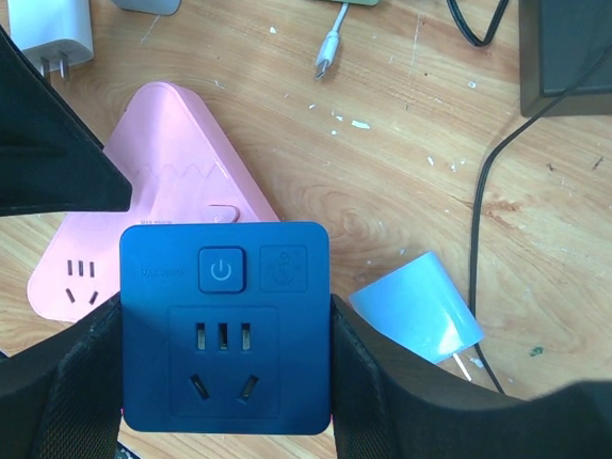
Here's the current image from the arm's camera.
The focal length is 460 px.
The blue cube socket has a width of 6 cm.
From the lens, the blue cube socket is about 12 cm away.
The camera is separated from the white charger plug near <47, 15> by 25 cm.
